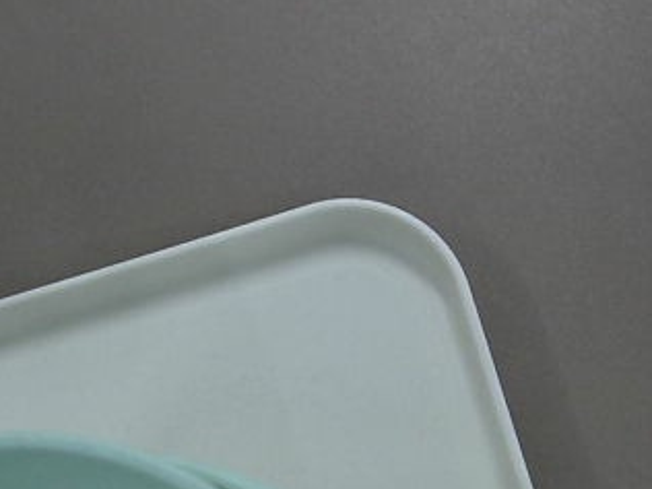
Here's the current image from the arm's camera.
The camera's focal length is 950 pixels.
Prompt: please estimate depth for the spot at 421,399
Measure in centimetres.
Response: 25.8 cm.

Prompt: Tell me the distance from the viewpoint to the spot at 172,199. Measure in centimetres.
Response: 28.4 cm.

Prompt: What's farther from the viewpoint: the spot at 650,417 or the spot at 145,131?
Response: The spot at 145,131.

